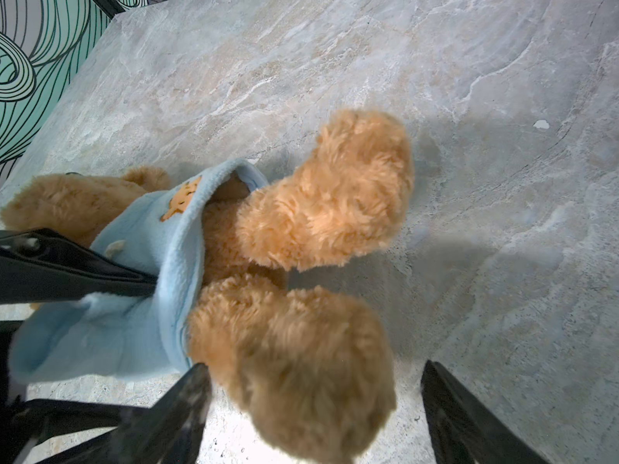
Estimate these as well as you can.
Sorting detections by x ascending, would the little blue fleece coat located at (141, 334) come before or after an object sitting exactly at the image centre?
before
Does a leftward nudge carry the little blue fleece coat located at (141, 334) toward the centre or away from the centre of the image?
away from the centre
If a horizontal line swept up the image from its bottom edge, which would it touch first, the teddy bear located at (327, 193) or the little blue fleece coat located at (141, 334)?
the little blue fleece coat
